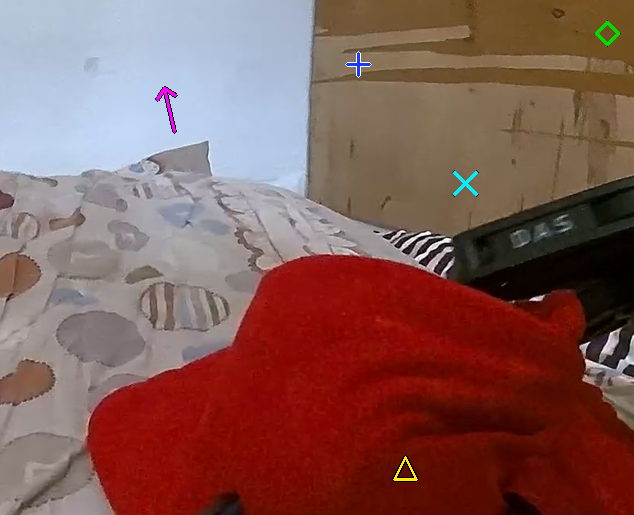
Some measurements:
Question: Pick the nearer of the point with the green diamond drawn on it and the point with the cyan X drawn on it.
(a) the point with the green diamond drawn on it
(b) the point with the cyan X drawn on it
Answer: (a)

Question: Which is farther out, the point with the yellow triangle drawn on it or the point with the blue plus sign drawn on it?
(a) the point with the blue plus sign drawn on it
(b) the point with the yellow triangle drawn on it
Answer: (a)

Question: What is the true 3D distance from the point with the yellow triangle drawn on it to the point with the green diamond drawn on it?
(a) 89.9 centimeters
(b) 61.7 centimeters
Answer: (a)

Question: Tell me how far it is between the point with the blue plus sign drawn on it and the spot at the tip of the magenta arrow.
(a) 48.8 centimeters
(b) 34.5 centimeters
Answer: (a)

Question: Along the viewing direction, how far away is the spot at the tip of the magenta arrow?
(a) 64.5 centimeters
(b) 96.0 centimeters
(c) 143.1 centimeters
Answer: (c)

